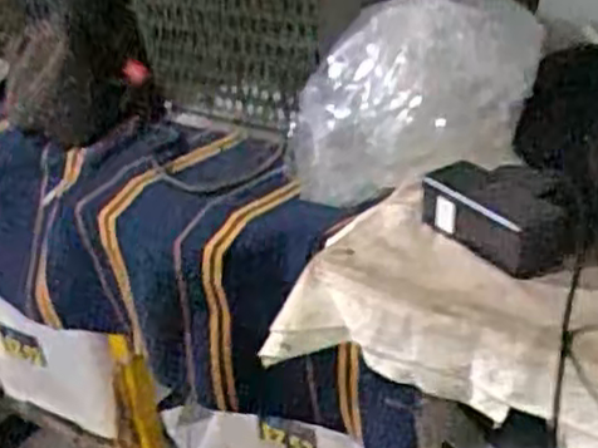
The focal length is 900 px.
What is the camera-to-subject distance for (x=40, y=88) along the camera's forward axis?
4.184ft

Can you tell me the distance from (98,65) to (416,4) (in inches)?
21.00

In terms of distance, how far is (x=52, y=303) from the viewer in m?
1.14

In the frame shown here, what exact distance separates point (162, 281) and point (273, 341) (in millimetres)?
227

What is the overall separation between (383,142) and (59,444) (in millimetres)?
1138

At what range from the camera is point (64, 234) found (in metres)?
1.08

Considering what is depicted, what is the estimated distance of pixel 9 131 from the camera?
1149 millimetres

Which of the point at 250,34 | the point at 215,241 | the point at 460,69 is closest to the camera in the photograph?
the point at 460,69

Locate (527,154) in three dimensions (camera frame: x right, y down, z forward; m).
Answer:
(0.206, -0.062, 0.827)

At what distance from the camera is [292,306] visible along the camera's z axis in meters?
0.81

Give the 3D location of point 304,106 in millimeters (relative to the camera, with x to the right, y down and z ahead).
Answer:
(6, -116, 913)

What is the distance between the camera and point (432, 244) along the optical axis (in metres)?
0.80

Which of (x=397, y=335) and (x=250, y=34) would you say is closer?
(x=397, y=335)

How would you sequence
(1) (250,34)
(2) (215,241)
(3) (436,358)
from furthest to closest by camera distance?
(1) (250,34)
(2) (215,241)
(3) (436,358)

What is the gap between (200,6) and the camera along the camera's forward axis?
105.0cm

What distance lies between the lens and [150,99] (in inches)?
46.73

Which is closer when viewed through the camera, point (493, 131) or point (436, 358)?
point (436, 358)

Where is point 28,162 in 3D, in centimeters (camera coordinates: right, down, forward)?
(-33.5, -7.5, 112.5)

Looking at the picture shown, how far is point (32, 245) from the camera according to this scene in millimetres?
1132

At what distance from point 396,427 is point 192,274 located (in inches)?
11.61

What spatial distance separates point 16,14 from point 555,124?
763 mm

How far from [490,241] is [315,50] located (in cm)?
29.9

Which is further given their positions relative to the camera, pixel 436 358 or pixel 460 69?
pixel 460 69
